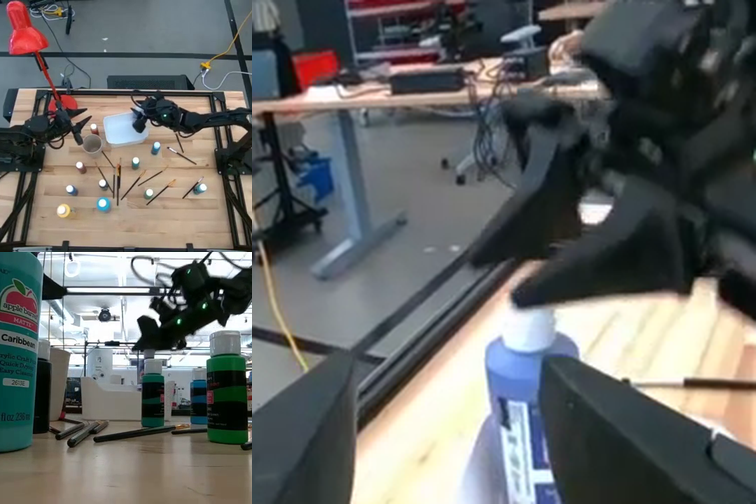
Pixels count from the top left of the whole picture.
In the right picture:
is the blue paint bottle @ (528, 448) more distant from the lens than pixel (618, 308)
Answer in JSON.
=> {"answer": false}
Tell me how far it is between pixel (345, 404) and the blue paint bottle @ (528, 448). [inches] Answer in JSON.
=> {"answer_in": 11}
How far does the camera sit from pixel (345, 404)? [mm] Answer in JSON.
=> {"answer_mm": 88}
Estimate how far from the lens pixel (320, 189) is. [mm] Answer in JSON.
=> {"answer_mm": 3493}
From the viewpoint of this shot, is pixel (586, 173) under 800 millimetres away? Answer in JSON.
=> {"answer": true}
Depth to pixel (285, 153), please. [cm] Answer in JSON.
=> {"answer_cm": 307}
